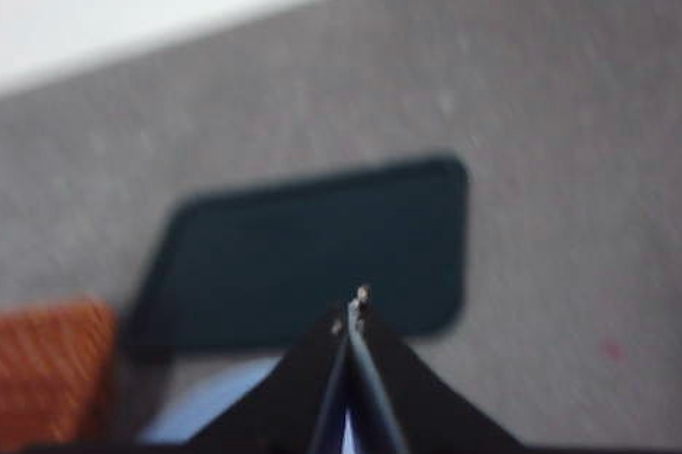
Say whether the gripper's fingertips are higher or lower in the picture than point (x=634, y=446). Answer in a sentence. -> In the picture, the gripper's fingertips appear higher than point (x=634, y=446).
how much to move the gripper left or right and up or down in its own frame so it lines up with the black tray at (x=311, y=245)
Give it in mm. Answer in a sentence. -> Move 29 millimetres to the left and 145 millimetres down.
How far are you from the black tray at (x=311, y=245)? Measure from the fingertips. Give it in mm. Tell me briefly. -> 373 millimetres.
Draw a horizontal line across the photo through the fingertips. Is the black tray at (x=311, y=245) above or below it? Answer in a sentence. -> In the photo, the black tray at (x=311, y=245) is above the fingertips.
